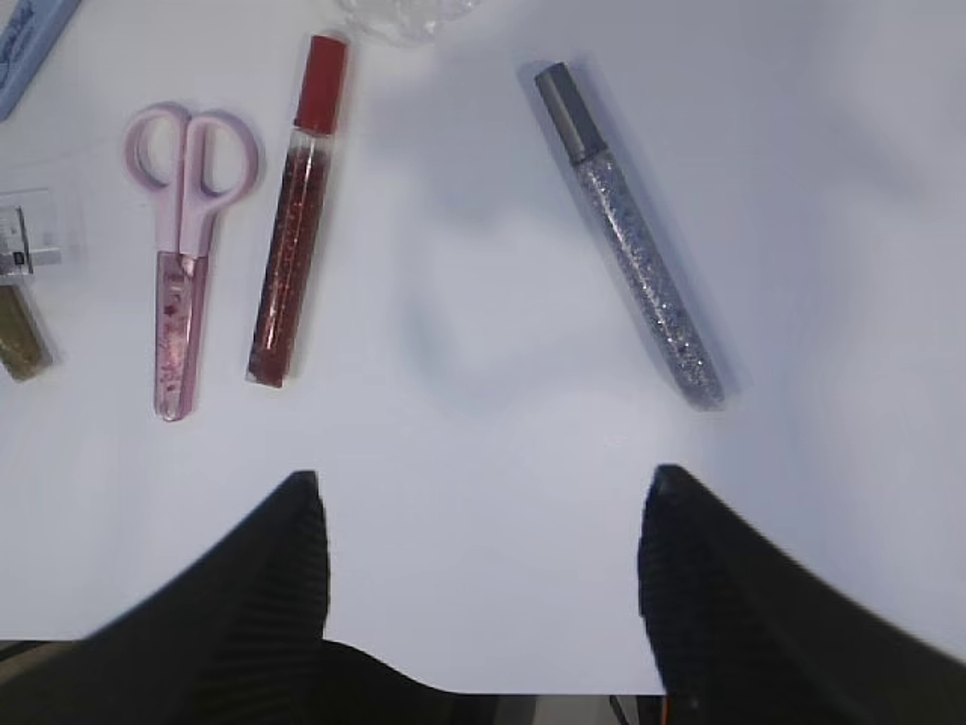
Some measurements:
- How much length does the silver glue pen have?
A. 8.0 centimeters B. 20.4 centimeters C. 12.8 centimeters
- C.
- What width must the gripper clear to close on the silver glue pen?
- 1.3 centimeters.
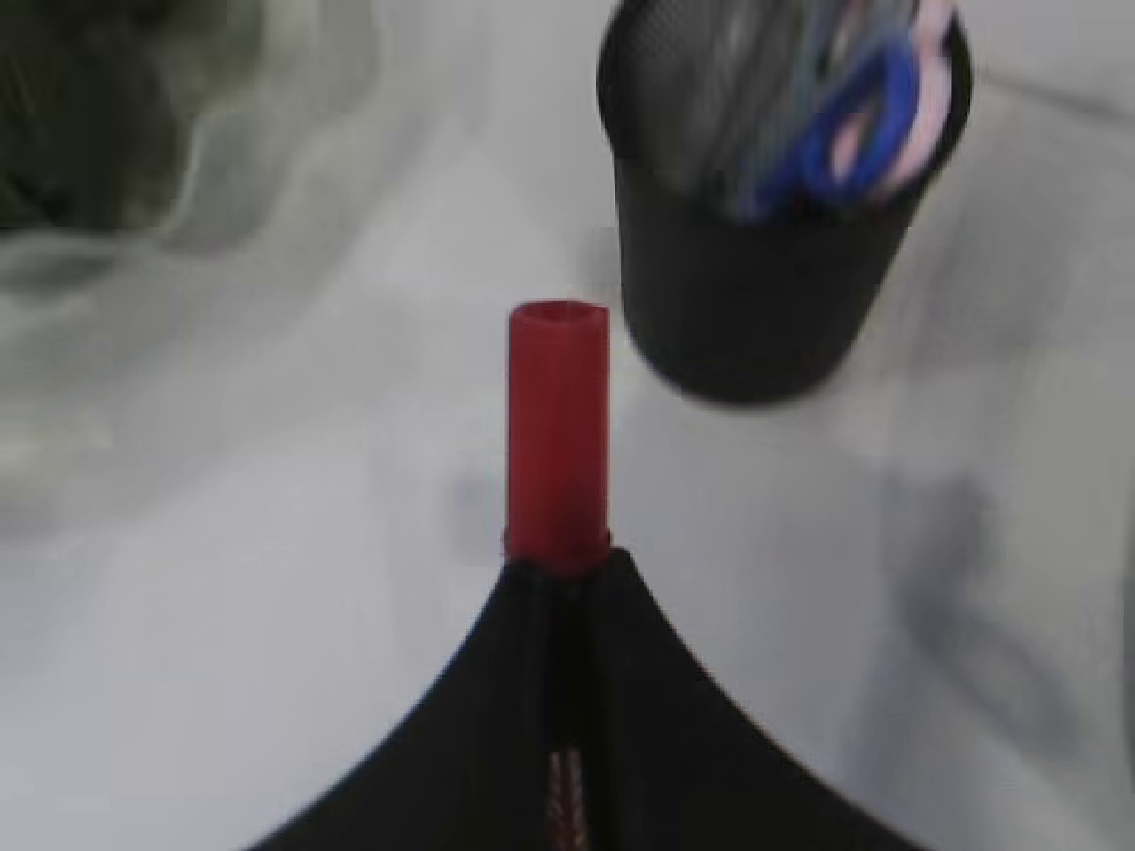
- How much length does the red glue pen have?
A. 3.3 centimeters B. 2.1 centimeters
- A.
- What width must the gripper clear to close on the red glue pen?
- 1.2 centimeters.
